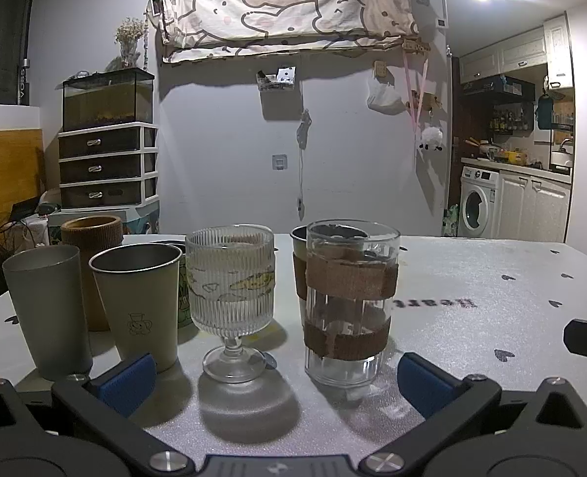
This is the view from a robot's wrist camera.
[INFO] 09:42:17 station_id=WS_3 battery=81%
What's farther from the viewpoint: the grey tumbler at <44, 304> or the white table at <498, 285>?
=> The white table
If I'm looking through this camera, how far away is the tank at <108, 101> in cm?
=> 111.5 cm
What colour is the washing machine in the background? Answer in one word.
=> White
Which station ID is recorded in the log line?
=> The station ID is WS_3.
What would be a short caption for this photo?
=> Cups and glasses on a white table
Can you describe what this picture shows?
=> A robot gripper with blue finger pads faces a group of cups and glasses on a table, with a drawer unit and a kitchen area in the background.
